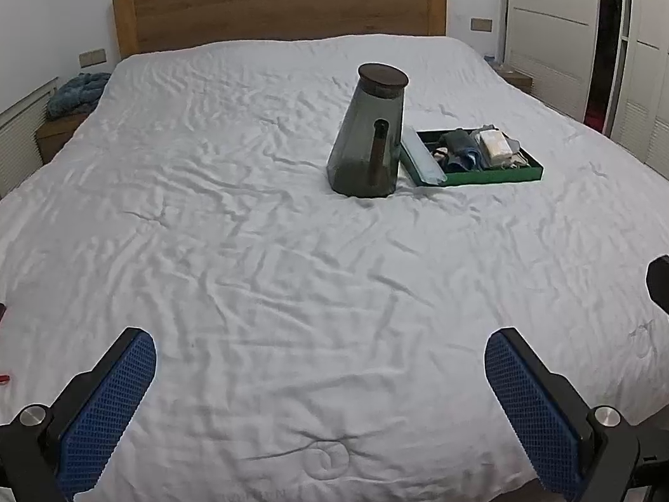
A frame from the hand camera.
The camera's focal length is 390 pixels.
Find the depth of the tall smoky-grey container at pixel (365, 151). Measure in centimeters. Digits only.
62.6
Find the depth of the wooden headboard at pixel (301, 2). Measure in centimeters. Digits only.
167.3
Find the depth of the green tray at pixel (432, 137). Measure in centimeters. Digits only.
82.3
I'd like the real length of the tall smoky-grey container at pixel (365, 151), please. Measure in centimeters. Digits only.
22.6
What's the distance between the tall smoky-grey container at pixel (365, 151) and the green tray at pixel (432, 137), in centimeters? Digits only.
27.6
